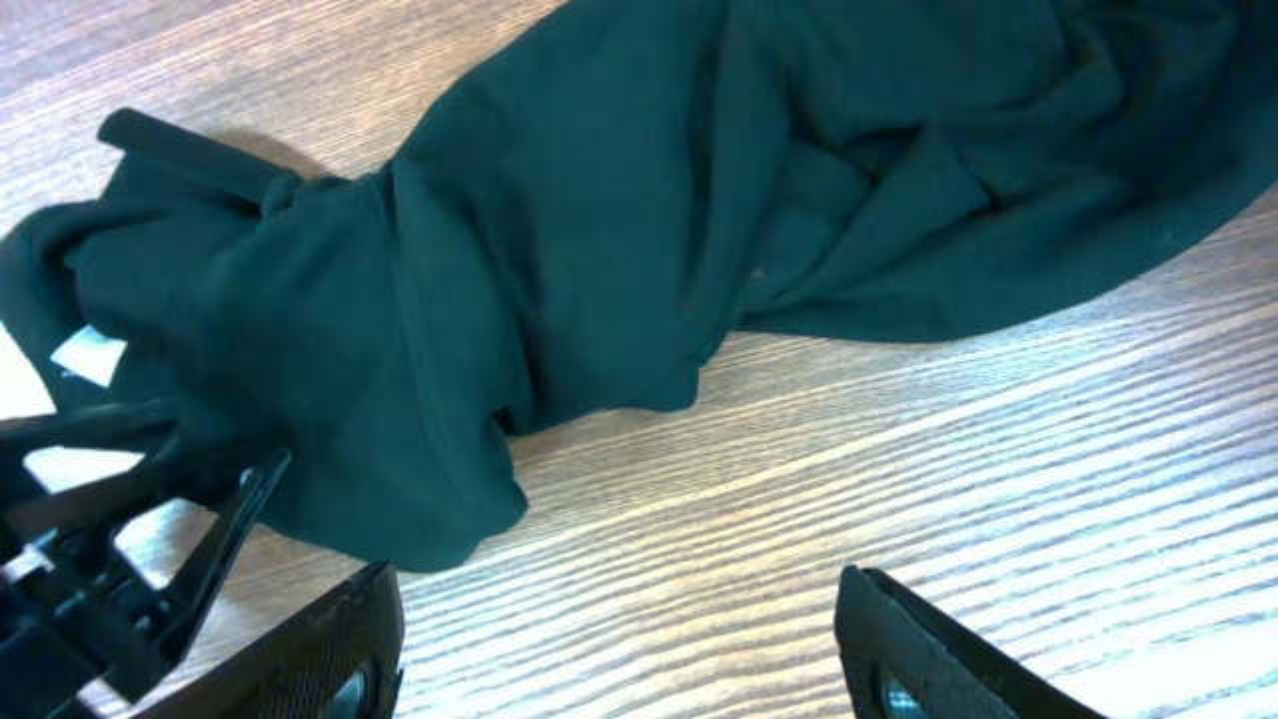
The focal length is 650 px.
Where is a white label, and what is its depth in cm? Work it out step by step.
Location: (86, 356)
Edge pixels: (65, 343), (114, 364)
Apparent span = sqrt((114 - 65)**2 + (364 - 343)**2) = 53 px
True span ~ 1.9 cm
Distance from the camera = focal length * true span / apparent span = 650 * 1.9 / 53 = 23.3 cm
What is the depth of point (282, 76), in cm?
28.8
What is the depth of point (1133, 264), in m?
0.22
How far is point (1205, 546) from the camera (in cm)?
23.8
